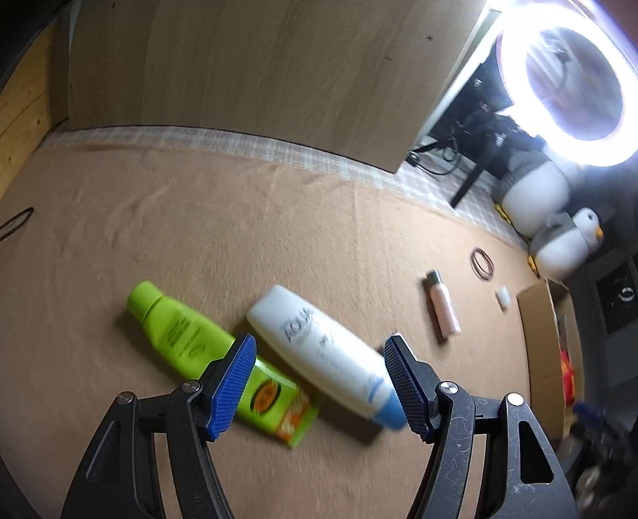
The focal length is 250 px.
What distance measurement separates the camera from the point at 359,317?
8.21 inches

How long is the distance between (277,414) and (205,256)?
13.5cm

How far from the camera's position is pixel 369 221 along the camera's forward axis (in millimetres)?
265

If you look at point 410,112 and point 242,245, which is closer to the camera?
point 242,245

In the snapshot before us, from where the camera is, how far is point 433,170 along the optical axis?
15.23 inches

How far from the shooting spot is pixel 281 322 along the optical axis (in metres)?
0.163

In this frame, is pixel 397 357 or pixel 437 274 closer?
pixel 397 357

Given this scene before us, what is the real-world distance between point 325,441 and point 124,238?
239 millimetres

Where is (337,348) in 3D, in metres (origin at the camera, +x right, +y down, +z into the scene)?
(0.012, 0.052, 0.162)

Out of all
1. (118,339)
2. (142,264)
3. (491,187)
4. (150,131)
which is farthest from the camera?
(491,187)

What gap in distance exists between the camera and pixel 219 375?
0.267 feet

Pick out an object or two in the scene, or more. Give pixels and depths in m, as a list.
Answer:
- white blue-capped bottle [323,351]: 0.159 m
- green tube [191,339]: 0.144 m

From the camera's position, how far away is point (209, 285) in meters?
0.179

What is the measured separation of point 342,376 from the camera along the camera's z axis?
6.09 inches

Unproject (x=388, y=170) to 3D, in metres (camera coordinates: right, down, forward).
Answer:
(0.099, -0.149, 0.327)

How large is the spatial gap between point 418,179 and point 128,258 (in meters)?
0.398

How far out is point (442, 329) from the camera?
0.222 metres

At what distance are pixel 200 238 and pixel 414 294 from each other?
0.696 feet
